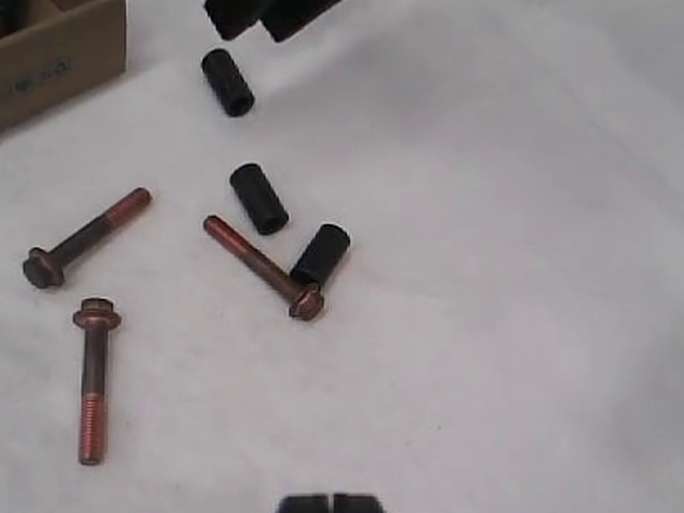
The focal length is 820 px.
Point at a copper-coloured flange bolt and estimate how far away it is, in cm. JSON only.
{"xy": [45, 266], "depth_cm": 37.6}
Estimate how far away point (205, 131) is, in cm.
45.0
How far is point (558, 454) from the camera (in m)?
0.402
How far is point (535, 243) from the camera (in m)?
0.462
